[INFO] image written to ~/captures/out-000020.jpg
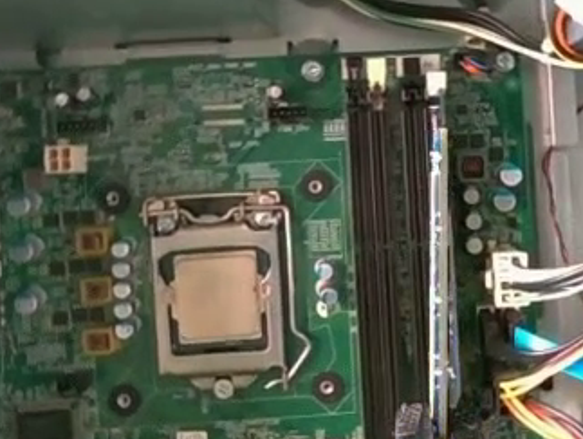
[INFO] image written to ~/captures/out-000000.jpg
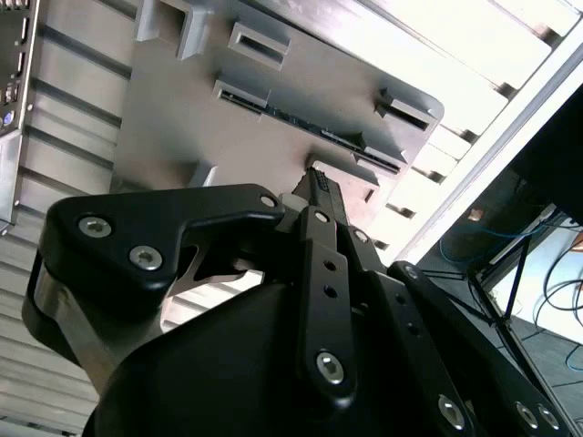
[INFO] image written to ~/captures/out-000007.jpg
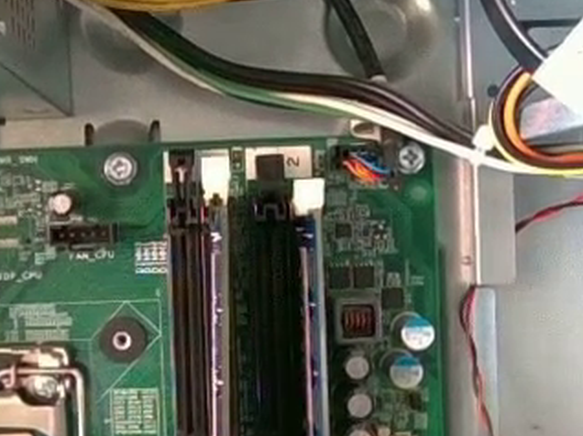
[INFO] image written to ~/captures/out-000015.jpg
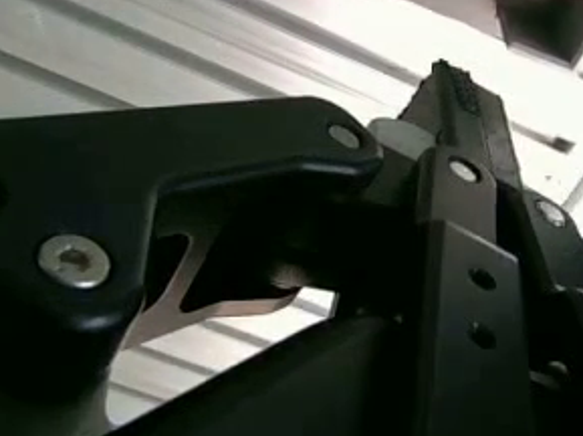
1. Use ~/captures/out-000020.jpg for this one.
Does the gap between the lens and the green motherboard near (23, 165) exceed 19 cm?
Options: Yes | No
Yes
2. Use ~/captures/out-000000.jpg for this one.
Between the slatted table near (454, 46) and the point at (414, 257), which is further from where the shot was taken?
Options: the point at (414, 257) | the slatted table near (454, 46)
the point at (414, 257)
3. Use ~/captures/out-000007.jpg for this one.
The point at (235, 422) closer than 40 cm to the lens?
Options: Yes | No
Yes
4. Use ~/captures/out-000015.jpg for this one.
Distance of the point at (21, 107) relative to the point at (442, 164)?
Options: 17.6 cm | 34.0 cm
34.0 cm
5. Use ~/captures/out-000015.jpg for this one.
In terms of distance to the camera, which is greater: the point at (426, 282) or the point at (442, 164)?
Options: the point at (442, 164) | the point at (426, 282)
the point at (442, 164)
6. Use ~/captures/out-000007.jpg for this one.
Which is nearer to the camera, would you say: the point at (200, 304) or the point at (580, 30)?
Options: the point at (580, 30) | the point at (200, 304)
the point at (580, 30)
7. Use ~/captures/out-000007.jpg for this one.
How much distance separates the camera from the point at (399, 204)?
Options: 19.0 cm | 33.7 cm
19.0 cm
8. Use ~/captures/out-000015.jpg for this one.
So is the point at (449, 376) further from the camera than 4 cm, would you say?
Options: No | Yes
Yes
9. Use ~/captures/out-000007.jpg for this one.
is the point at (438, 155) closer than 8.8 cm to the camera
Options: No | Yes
No
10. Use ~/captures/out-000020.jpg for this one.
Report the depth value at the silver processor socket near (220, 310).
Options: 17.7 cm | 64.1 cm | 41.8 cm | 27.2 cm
27.2 cm
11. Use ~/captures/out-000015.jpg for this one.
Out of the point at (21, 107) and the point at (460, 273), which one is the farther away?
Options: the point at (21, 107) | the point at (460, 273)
the point at (21, 107)
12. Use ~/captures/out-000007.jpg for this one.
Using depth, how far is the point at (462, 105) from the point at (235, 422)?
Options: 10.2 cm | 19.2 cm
10.2 cm
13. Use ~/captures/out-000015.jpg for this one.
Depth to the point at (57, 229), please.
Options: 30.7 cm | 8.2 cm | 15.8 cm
8.2 cm
